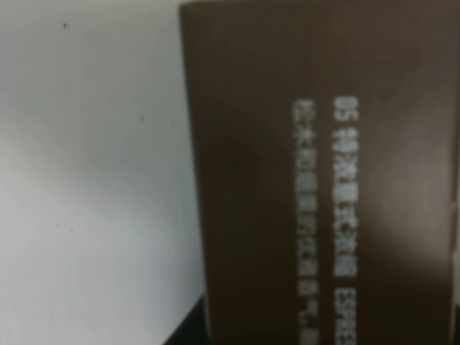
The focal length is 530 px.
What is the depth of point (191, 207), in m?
0.160
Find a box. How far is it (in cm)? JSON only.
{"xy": [329, 193], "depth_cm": 7.5}
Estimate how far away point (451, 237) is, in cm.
7.7
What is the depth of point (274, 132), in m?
0.074
